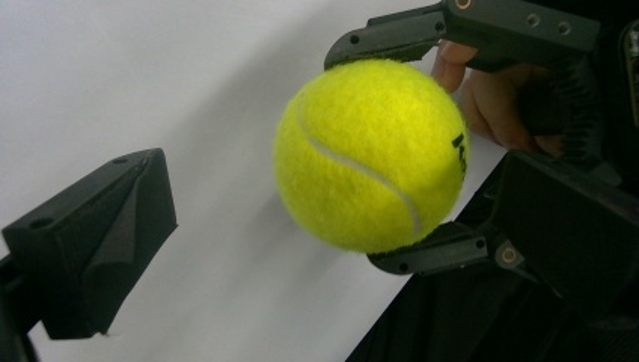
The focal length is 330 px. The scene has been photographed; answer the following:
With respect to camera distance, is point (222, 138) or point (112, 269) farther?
point (222, 138)

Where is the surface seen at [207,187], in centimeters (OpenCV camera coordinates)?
(-6.0, 0.3, 17.5)

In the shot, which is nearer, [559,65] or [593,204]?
[593,204]

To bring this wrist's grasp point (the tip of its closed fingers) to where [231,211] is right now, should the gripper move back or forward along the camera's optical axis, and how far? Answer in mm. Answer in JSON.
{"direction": "forward", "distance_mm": 72}

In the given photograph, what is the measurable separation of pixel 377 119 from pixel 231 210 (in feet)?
0.335

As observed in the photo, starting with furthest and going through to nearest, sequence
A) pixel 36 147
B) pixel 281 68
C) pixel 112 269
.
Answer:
pixel 281 68 > pixel 36 147 > pixel 112 269

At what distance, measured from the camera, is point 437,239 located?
14.9 cm

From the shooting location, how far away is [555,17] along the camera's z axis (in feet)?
0.445

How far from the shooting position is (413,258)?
0.147 m

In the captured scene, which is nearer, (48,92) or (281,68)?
(48,92)

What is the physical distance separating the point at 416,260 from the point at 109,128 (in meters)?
0.157

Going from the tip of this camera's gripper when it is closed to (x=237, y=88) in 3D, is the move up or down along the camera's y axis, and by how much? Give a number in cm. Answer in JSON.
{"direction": "up", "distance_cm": 4.9}

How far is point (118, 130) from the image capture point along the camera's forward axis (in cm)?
15.7

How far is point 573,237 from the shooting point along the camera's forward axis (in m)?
0.071

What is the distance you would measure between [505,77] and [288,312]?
7.24 inches

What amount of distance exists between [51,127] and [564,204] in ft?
0.626

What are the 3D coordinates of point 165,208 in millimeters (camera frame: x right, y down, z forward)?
(-41, 7, 87)

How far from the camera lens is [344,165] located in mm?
117

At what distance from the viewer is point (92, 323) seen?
0.198 feet

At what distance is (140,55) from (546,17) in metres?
0.189

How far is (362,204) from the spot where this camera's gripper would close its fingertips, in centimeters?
2.0

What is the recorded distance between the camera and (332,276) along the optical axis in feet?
0.676

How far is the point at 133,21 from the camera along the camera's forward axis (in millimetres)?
166

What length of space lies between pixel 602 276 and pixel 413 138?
64mm

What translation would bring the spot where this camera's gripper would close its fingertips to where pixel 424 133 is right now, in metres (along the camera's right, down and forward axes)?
(0.032, -0.012, 0.006)

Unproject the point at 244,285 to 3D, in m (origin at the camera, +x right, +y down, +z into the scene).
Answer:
(-0.041, 0.057, 0.179)

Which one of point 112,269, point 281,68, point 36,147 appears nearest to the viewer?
point 112,269
